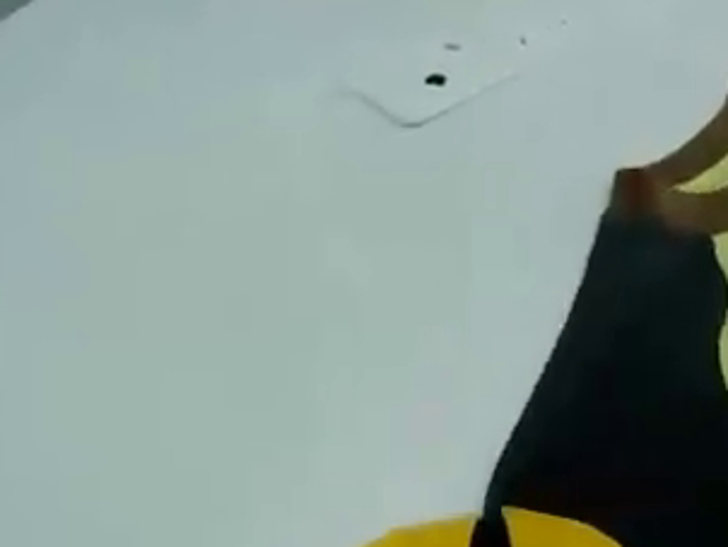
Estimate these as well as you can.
Depth order question: does point (51,244) come after point (66,509) going away from the camera? (yes/no)
Answer:
Yes.
Depth order question: does point (357,487) come after point (719,90) going away from the camera? (yes/no)
Answer:
No.
Depth order question: does point (709,78) come after point (517,13) going away from the camera? (yes/no)
Answer:
No.
how far apart point (51,244) and point (357,487)
[m] Number only.
Answer:
0.173
How far does point (671,485) lie from the point of view of this shot in m? Number only.
Answer:
0.105
Point (709,78) is how far from point (66,509) in m? Number only.
Answer:
0.347
Length of the straight line joining point (719,90) and point (671,485) in m? Number only.
Answer:
0.217
